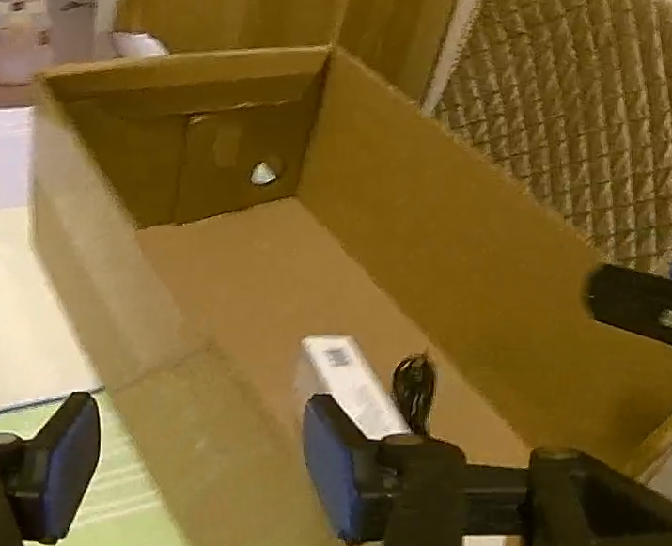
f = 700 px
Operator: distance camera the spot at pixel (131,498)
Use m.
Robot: Its depth is about 0.316 m.
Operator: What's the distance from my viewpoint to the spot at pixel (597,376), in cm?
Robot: Approximately 35.8 cm.
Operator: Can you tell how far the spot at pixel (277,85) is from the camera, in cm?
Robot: Estimated at 45.3 cm.
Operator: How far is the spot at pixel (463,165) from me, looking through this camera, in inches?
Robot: About 15.9 in from the camera.
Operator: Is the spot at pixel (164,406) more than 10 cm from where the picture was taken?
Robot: yes
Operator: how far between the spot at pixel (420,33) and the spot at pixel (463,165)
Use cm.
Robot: Around 63.7 cm, point to point.
